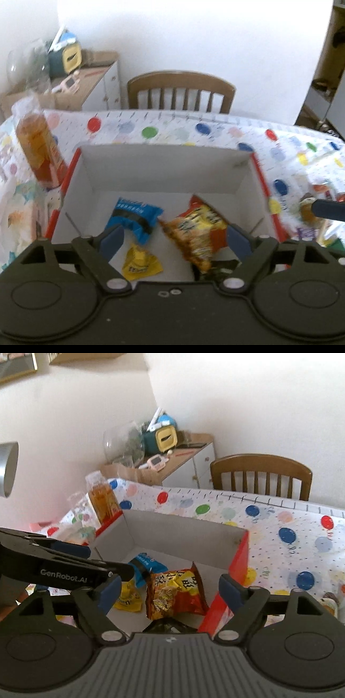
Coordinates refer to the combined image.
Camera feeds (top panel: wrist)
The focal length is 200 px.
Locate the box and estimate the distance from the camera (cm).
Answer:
[164, 169], 31.6 cm

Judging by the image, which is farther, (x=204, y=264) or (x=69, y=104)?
(x=69, y=104)

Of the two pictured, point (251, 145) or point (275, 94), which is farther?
point (275, 94)

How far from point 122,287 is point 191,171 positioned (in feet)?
0.89

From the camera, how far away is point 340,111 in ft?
5.63

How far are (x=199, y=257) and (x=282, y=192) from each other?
257 millimetres

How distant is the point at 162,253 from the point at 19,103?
33.4 centimetres

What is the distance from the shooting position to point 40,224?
0.819 ft

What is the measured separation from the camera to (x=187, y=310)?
0.05 metres

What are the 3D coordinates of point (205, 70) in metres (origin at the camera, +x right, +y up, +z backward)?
(0.185, 0.586, -1.026)

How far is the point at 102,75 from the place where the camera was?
2.363 feet

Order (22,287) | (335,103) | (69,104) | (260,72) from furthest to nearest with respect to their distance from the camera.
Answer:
(335,103) → (260,72) → (69,104) → (22,287)

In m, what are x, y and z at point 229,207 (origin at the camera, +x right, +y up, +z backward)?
(0.101, -0.062, -0.339)

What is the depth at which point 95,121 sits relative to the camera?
483mm

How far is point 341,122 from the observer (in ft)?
5.67

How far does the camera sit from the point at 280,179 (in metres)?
0.40

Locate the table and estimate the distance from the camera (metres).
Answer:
(233, 127), 0.521 metres

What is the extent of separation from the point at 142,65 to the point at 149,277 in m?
1.07

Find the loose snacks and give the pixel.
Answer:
(310, 209)

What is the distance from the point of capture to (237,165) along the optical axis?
31.0 centimetres
